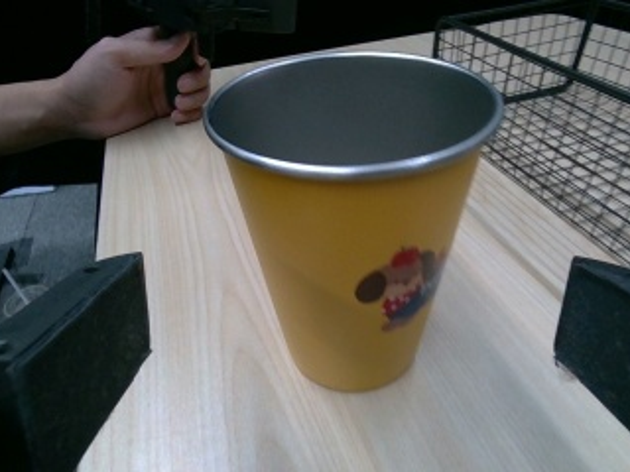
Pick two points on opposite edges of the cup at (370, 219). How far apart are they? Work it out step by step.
True span ≈ 7.0 cm
Endpoints: (228, 167), (450, 248)
Apparent span = √((450 - 228)² + (248 - 167)²) = 236 px
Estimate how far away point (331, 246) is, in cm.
11.3
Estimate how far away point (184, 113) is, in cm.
37.7
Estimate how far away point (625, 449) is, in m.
0.151
